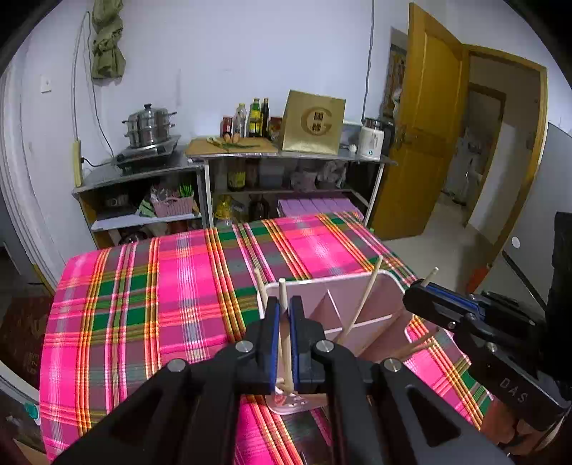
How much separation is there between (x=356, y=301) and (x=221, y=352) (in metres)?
0.20

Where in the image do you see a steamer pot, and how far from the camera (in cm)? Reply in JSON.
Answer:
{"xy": [150, 129], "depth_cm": 82.6}

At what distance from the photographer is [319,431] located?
0.627 ft

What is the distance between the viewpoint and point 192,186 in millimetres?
1006

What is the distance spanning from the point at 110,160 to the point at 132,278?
1.18 metres

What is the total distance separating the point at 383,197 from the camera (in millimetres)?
1389

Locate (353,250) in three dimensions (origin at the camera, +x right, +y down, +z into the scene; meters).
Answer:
(0.158, 0.010, 0.471)

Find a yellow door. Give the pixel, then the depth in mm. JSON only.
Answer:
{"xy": [429, 136], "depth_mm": 1191}

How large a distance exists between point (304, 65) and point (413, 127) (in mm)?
820

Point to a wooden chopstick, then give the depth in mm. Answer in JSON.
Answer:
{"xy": [282, 300], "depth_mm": 118}

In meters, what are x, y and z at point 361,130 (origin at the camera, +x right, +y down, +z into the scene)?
(0.453, -0.657, 1.075)

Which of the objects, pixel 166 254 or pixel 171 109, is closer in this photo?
pixel 166 254

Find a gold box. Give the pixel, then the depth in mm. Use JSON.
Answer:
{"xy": [315, 122], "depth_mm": 925}

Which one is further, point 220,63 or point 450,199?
point 450,199

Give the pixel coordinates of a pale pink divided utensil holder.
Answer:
[354,302]

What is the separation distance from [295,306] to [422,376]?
0.983 ft

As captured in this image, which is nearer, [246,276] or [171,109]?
[246,276]

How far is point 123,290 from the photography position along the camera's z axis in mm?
320

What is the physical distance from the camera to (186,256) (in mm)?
410

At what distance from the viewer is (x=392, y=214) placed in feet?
5.04

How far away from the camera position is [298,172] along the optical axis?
1.41 meters

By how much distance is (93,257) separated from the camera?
1.194ft
